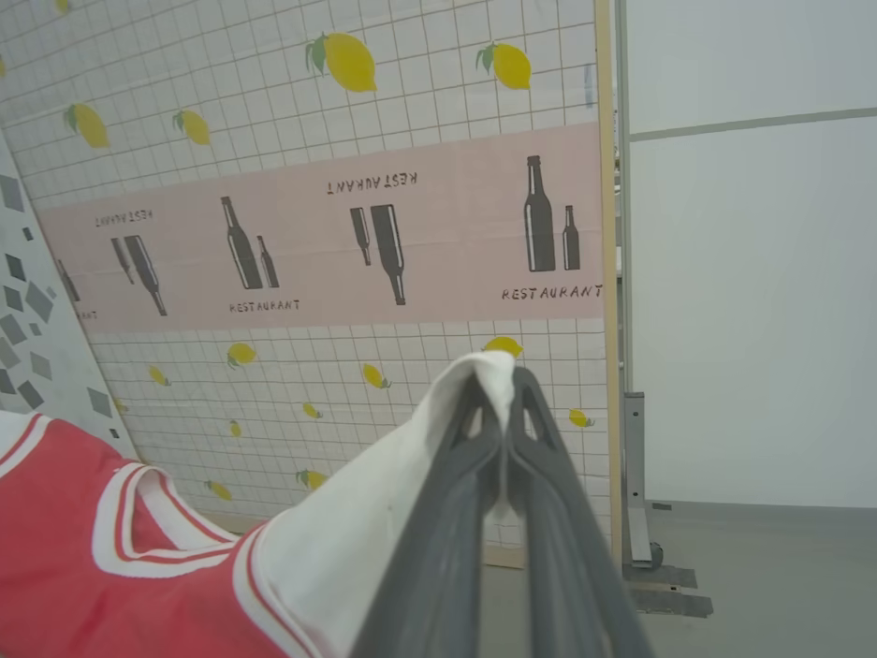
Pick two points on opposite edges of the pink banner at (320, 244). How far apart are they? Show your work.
Actual size ≈ 30.8 cm
Opposite edges: (317, 163), (324, 324)
Size in the image = √((324 − 317)² + (324 − 163)²) = 161 px
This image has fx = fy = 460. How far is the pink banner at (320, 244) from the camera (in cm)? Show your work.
Distance from the camera = focal length × actual size ÷ size in the image = 460 × 30.8 ÷ 161 = 88.0 cm
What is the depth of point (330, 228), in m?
0.86
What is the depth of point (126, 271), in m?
1.02
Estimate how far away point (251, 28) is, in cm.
76.1
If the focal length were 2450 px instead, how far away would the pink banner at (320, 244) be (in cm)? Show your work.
Distance from the camera = focal length × actual size ÷ size in the image = 2450 × 30.8 ÷ 161 = 468.7 cm
